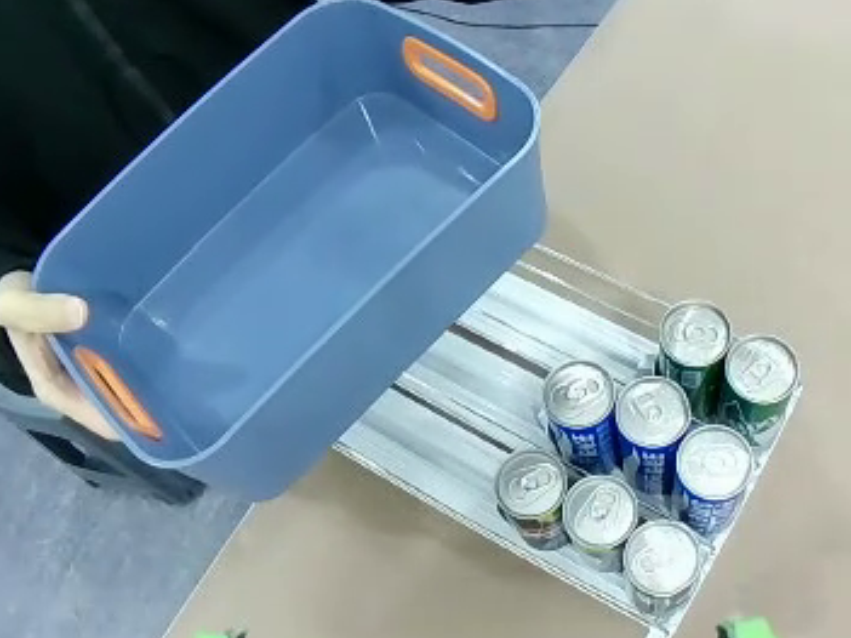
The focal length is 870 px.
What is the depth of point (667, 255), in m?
0.782
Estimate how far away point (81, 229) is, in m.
0.491
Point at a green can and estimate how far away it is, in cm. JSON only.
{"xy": [760, 365], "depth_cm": 58.3}
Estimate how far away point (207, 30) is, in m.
0.631
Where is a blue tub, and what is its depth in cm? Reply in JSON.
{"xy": [333, 204], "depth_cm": 57.1}
